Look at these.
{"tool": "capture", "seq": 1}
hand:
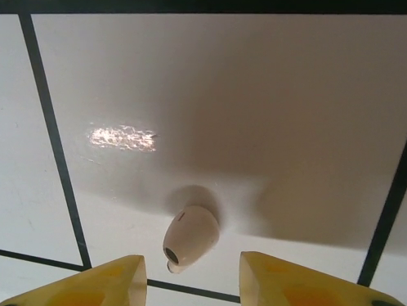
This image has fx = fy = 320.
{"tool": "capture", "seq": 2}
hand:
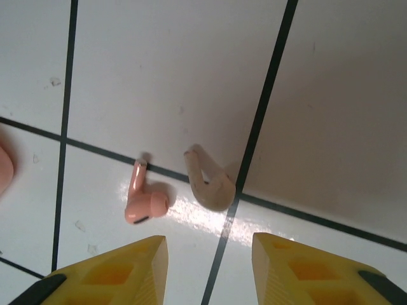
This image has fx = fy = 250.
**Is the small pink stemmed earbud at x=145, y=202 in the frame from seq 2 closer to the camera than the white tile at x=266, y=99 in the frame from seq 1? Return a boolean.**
False

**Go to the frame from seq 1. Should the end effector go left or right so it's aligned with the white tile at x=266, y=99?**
Right.

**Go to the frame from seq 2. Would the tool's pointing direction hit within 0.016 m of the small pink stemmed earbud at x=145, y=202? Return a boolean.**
False

